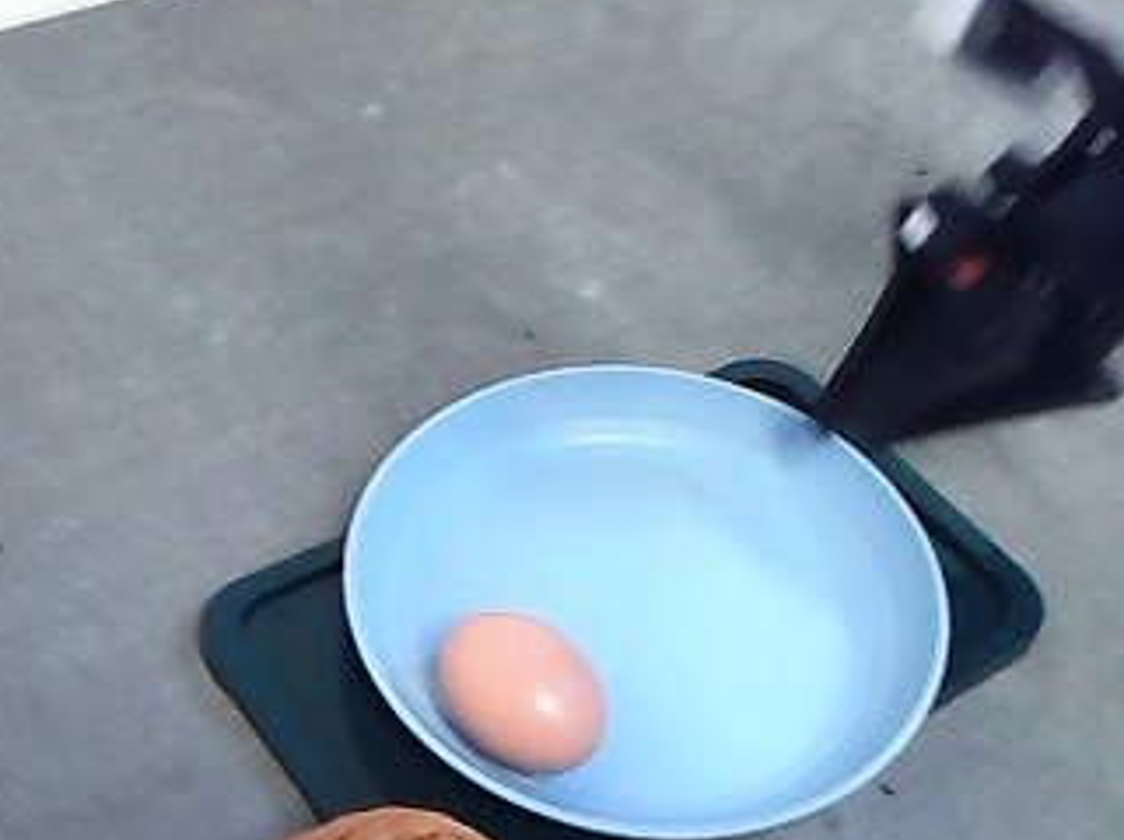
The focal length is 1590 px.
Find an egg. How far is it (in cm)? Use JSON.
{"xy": [523, 694], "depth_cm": 49.0}
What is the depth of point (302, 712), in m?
0.523
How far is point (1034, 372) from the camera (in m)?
0.562
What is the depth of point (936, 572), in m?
0.559
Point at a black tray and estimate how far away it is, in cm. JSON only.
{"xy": [274, 628], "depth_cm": 54.6}
